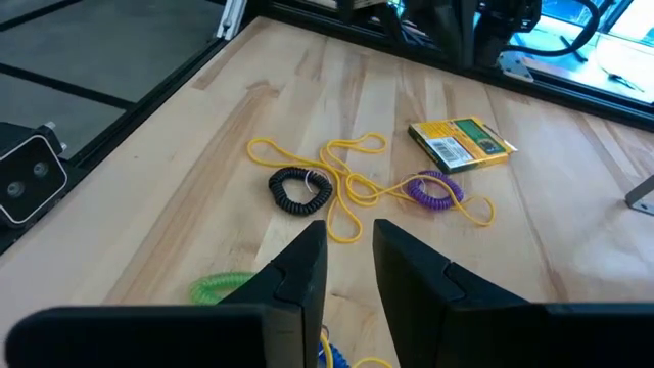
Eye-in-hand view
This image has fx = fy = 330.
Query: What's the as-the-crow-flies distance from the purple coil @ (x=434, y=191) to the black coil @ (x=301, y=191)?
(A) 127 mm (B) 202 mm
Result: A
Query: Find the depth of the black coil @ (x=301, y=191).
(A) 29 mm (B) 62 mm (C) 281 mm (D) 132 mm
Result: C
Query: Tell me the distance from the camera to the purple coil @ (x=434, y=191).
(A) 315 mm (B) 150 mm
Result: A
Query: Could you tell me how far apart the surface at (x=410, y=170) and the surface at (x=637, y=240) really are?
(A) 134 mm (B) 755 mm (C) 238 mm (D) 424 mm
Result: C
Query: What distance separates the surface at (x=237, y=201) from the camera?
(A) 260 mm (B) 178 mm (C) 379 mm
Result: A
